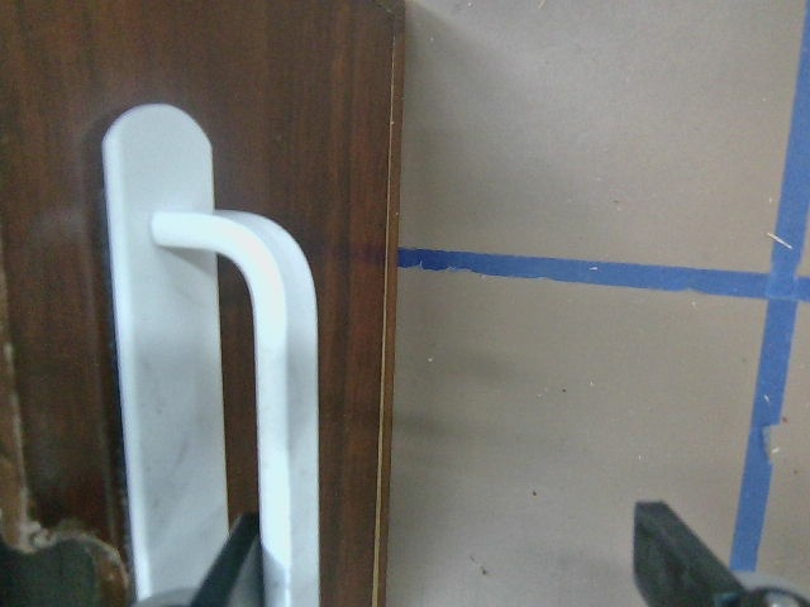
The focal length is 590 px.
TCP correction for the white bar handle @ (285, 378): 37 mm to the left / 47 mm up.
